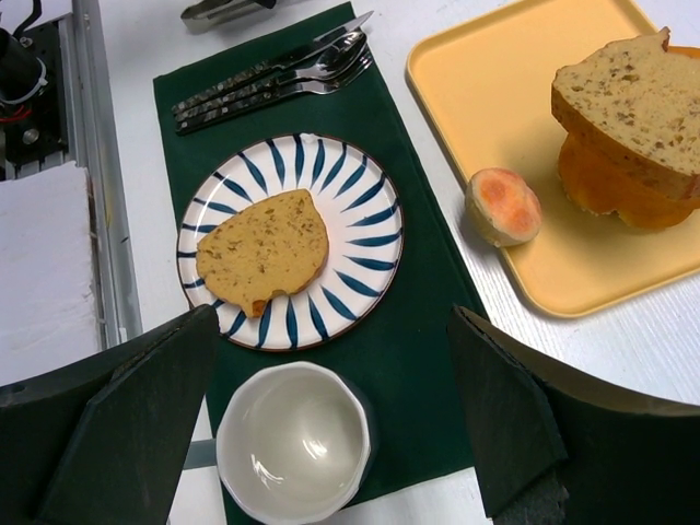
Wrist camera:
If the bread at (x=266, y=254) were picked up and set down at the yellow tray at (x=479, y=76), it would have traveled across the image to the right.
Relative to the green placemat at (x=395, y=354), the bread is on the left in the image.
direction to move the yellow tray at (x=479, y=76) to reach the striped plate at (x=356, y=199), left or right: left
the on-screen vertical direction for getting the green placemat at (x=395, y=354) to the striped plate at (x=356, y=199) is up
